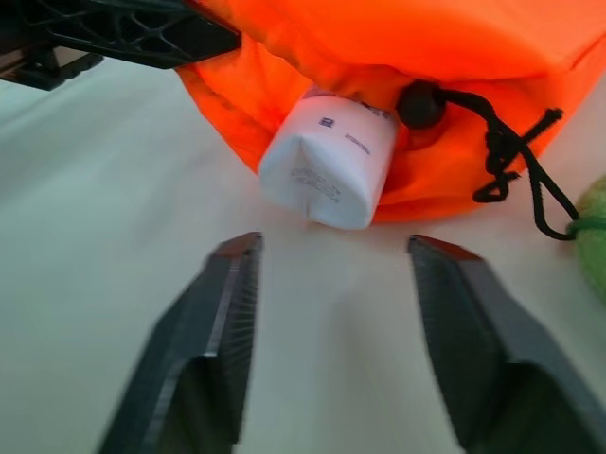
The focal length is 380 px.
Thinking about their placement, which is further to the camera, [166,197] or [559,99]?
[166,197]

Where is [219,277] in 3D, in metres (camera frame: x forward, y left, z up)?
(0.072, 0.015, -0.010)

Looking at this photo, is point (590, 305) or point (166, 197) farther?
point (166, 197)

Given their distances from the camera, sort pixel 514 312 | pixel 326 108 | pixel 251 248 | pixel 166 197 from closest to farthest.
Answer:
1. pixel 514 312
2. pixel 251 248
3. pixel 326 108
4. pixel 166 197

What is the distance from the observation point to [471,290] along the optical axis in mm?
69

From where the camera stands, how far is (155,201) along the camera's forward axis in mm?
178

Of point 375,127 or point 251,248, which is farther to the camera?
point 375,127

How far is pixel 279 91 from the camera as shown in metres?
0.143

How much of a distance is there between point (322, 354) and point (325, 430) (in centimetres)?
2.3

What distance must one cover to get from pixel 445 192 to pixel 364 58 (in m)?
0.053

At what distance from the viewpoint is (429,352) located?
8.2 centimetres

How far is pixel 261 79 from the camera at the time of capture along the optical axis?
0.454 feet

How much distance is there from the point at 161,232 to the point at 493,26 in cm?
14.1

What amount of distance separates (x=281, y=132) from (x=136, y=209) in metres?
0.093

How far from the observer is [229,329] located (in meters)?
0.065

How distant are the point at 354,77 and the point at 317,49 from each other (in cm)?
1.5

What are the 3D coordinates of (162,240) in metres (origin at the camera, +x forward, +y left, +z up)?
(0.162, 0.059, -0.006)

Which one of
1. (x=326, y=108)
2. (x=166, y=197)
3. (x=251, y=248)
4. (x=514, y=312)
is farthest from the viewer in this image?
(x=166, y=197)

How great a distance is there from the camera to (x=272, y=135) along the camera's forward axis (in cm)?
14.8

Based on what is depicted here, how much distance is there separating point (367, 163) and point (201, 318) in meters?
0.076

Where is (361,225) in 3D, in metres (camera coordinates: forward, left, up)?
(0.125, -0.021, 0.000)

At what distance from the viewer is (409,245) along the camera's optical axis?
0.341ft

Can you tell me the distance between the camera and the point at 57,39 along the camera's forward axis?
0.128m
